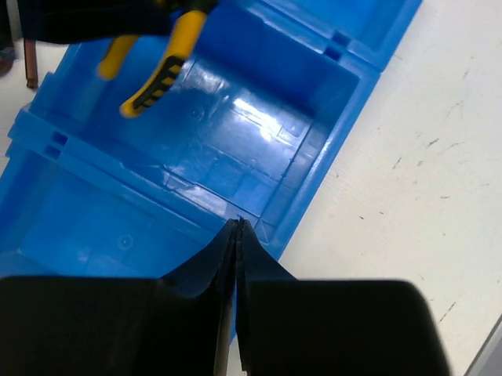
(1) Is the brownish hex key seen at (31, 66) closest to the right or left edge of the photo?
Solution: left
(2) To fix the centring error on the brownish hex key seen at (31, 66), should the camera be rotated right or left?
Solution: left
